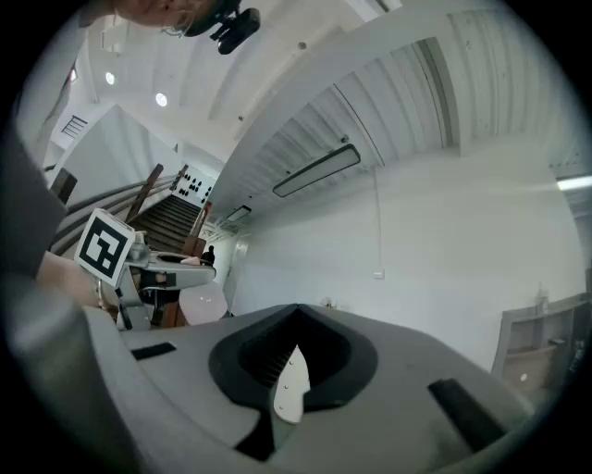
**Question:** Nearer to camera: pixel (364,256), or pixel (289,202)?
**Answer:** pixel (364,256)

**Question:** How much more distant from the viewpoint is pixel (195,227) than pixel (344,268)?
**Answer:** around 1.20 m

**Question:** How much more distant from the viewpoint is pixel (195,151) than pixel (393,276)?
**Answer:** around 2.57 m

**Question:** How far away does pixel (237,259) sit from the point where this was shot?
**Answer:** around 3.75 m

